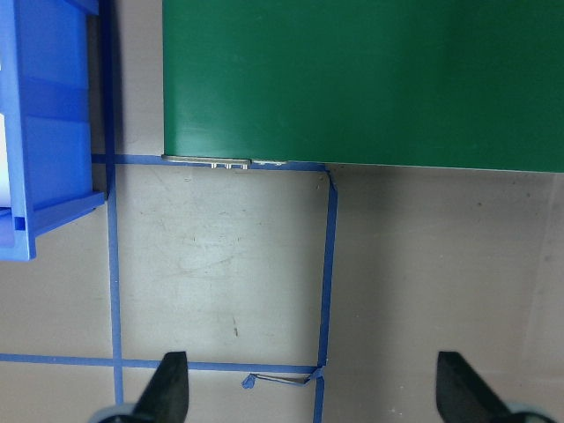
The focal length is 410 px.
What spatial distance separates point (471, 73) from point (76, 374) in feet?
1.732

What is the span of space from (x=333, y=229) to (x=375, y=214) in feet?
0.160

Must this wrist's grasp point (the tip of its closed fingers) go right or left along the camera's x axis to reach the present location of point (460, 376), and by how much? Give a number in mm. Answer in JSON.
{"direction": "right", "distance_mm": 42}

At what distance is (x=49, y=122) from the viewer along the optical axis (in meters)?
0.346

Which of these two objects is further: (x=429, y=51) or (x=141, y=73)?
(x=141, y=73)

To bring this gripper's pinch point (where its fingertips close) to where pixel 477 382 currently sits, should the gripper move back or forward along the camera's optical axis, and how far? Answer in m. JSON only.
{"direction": "back", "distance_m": 0.039}

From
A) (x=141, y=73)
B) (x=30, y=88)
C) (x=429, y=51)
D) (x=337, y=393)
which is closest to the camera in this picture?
(x=30, y=88)

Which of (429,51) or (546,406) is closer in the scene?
(429,51)

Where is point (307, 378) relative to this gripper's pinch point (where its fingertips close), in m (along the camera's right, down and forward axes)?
(0.016, 0.138, 0.322)

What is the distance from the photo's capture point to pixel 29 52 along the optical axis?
31.1 centimetres

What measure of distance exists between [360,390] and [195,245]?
261mm

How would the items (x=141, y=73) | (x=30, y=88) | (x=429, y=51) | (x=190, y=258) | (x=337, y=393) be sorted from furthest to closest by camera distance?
1. (x=337, y=393)
2. (x=190, y=258)
3. (x=141, y=73)
4. (x=429, y=51)
5. (x=30, y=88)

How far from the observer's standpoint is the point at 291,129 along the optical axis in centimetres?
36.0

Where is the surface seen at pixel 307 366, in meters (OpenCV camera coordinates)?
(0.027, 0.180, 0.480)

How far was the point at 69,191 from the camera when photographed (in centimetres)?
38.6

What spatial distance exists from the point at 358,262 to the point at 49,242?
342 millimetres

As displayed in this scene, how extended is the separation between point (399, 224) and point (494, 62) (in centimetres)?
18.1

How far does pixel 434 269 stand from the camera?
0.459m

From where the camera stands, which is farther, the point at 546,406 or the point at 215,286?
the point at 546,406

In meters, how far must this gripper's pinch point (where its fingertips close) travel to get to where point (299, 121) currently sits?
0.241

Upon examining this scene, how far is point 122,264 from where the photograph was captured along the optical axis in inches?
17.95

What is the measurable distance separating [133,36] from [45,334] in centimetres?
34.7

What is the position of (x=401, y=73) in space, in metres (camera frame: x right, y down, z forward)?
(0.101, -0.120, 0.352)

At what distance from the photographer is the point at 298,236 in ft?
1.478

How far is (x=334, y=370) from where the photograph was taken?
48.1 cm

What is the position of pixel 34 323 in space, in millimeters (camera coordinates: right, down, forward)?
(-287, 127, 469)

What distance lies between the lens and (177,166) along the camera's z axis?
1.427 ft
